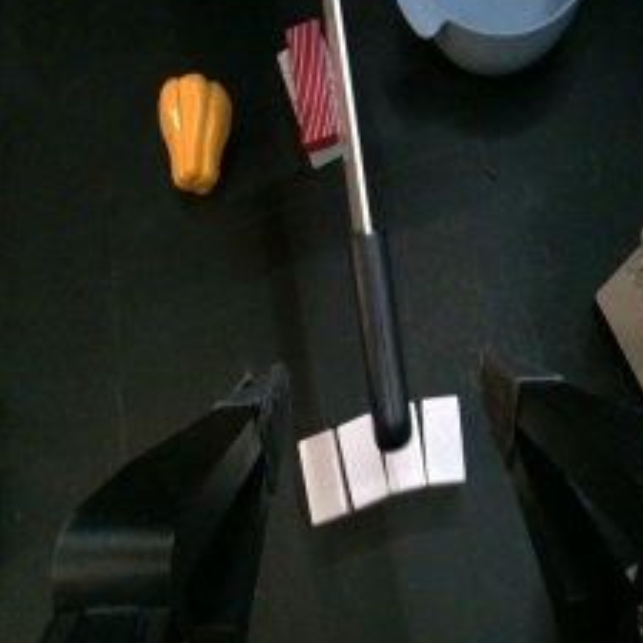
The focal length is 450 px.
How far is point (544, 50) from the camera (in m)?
0.32
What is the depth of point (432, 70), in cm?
36.5
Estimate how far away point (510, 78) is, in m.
0.35
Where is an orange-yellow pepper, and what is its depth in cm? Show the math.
Position in the image: (192, 110)
Opposite edges: (164, 134), (227, 134)
Size in pixels = 227 − 164 = 63 px
True size ≈ 4.7 cm
Distance from the camera = focal length × true size / size in pixels = 450 × 4.7 / 63 = 33.6 cm
